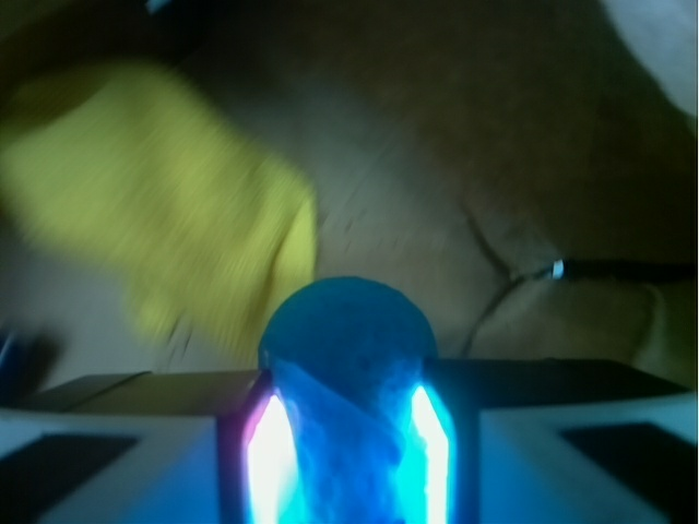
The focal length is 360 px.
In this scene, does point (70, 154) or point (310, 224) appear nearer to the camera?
point (70, 154)

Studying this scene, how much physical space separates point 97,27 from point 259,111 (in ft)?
0.196

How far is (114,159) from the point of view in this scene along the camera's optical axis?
0.271 ft

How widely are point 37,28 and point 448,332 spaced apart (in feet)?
0.549

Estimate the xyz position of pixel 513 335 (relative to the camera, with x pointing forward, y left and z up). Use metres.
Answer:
(0.135, -0.069, -0.026)

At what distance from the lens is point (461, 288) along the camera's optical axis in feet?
0.462

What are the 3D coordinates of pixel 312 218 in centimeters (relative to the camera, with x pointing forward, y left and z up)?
(13.5, 0.7, 1.8)

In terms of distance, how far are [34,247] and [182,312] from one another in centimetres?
5.8

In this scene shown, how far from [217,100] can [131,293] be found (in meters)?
0.079

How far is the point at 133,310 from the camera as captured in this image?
0.413 ft

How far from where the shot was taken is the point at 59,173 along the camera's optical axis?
0.256 ft

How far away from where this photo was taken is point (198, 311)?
109mm

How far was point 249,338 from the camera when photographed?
0.388 ft

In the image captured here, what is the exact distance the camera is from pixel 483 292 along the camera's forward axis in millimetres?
141

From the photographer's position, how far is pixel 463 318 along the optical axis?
139 millimetres

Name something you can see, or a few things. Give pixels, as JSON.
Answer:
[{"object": "yellow cloth", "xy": [165, 209]}, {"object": "blue ball", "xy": [347, 329]}]
